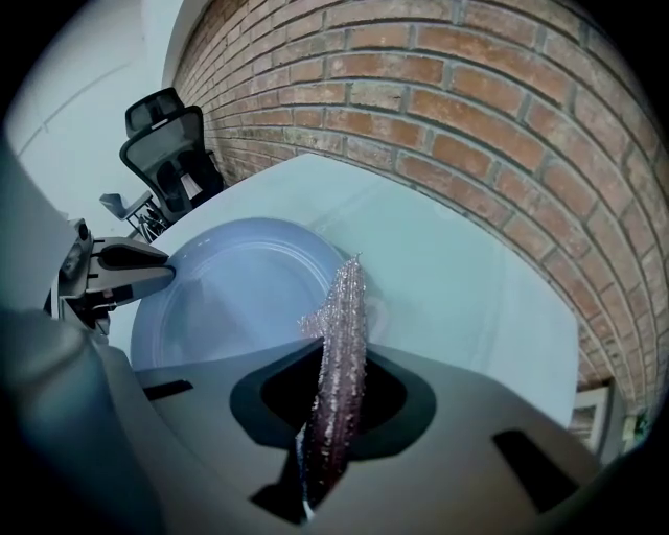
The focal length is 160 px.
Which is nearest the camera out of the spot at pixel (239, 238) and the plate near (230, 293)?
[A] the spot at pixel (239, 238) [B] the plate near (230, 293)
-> B
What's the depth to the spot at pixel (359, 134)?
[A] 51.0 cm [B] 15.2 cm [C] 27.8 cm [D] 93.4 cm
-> C
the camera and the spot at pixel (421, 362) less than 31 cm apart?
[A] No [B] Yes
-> B
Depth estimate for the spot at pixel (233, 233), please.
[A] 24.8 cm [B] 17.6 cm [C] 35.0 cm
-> B
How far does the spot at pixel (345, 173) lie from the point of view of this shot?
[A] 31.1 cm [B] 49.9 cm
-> A
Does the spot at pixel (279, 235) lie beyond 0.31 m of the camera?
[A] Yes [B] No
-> B
